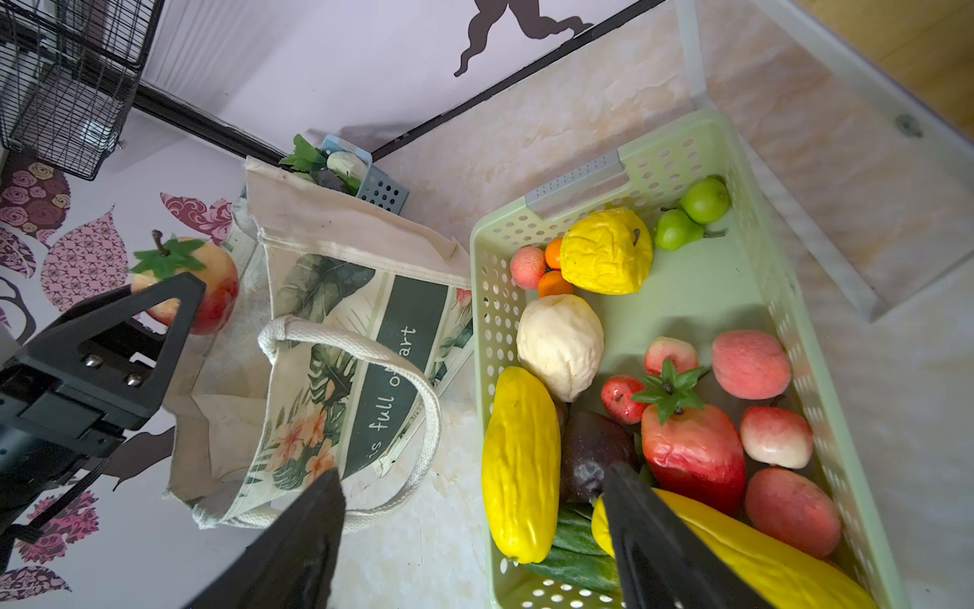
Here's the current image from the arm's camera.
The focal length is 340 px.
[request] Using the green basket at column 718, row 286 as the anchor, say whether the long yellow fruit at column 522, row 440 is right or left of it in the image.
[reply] Left.
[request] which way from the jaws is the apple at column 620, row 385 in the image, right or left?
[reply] Right.
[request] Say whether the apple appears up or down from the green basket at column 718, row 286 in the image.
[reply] Down.
